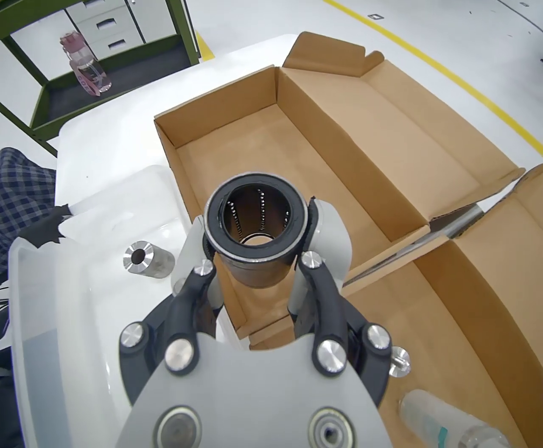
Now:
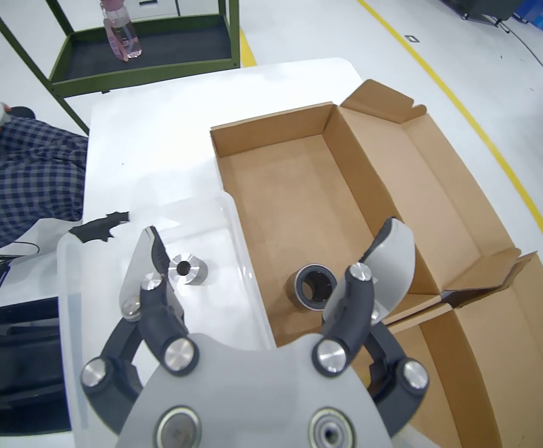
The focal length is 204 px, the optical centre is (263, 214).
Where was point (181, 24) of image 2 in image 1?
[145, 51]
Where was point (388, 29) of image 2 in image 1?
[349, 13]
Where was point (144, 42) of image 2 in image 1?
[113, 76]
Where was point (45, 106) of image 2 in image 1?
[40, 158]
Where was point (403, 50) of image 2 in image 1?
[368, 28]
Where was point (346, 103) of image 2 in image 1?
[288, 62]
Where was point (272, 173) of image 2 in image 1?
[230, 151]
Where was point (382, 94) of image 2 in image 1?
[325, 45]
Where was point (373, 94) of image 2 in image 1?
[314, 47]
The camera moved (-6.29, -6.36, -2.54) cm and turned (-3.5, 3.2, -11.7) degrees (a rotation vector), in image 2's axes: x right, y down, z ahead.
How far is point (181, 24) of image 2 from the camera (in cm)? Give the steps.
Match in image 1: (145, 51)
Lens distortion: too large to triangulate
Depth by eye ≈ 78.7 cm
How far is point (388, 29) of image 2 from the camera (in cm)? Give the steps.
Match in image 1: (349, 13)
Lens distortion: too large to triangulate
Depth by eye ≈ 158.0 cm
